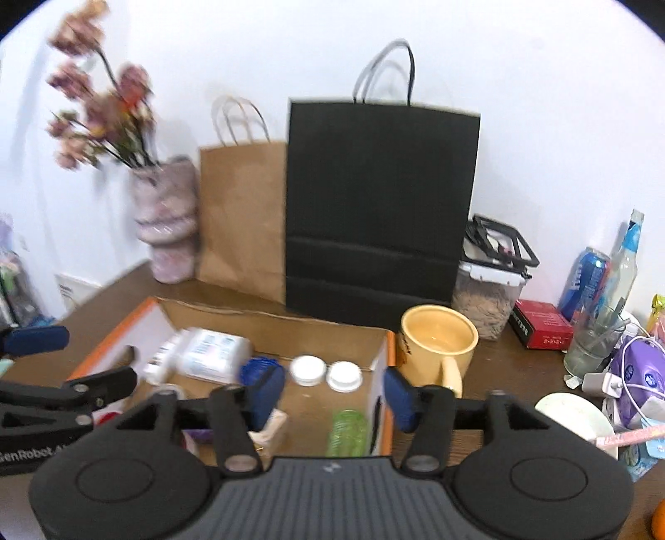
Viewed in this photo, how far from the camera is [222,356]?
34.1cm

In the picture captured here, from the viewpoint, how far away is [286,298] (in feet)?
1.640

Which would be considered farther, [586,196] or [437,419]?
[586,196]

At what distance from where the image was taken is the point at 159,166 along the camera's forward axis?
17.55 inches

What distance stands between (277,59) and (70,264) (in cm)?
106.2

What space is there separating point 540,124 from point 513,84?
0.077m

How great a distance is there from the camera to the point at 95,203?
2.210 ft

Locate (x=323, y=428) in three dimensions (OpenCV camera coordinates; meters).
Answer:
(-0.011, 0.139, 0.315)

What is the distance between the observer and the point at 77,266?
0.849 meters

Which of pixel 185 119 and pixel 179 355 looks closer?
pixel 179 355

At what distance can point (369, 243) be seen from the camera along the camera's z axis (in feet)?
1.367

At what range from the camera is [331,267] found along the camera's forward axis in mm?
451

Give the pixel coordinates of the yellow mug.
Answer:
[437, 345]

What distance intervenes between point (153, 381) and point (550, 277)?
653mm

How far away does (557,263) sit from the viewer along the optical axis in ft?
1.476

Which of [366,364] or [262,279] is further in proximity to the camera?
[262,279]

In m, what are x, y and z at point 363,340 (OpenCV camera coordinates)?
(0.035, 0.048, 0.362)

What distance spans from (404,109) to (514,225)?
271mm
